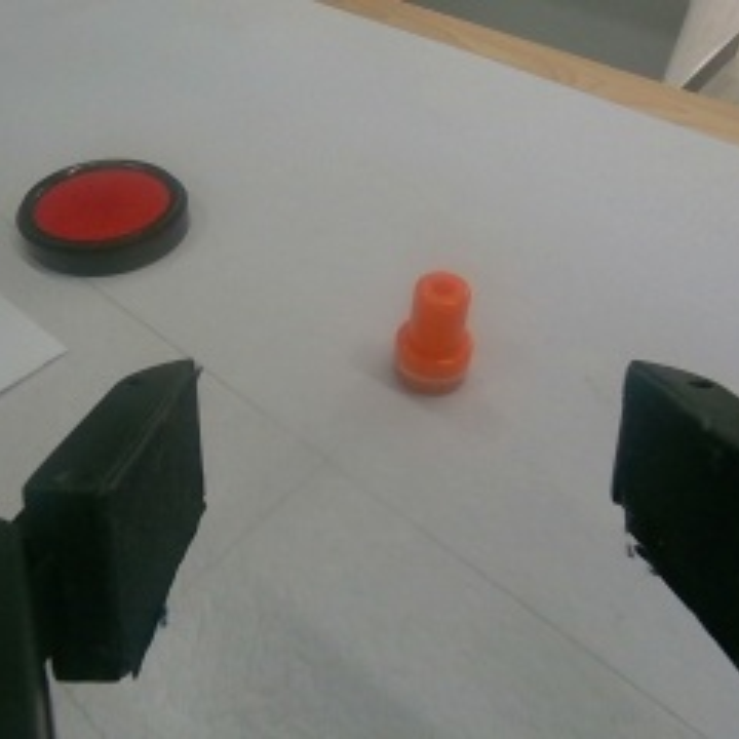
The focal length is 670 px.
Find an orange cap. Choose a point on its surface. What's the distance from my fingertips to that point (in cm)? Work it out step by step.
Where the fingertips would meet: at (402, 407), depth ≈ 11.2 cm
Orange cap: at (435, 343), depth ≈ 21.6 cm
Forward = object depth - fingertip depth = 21.6 - 11.2 = 10.4 cm
Right of the fingertips ≈ 1.9 cm
Down from the fingertips ≈ -1.5 cm
Distance = √(forward² + right² + down²) = √(10.4² + 1.9² + (-1.5)²) = 10.7 cm
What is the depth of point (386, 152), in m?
0.342
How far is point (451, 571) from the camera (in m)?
0.184
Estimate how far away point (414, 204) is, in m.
0.308
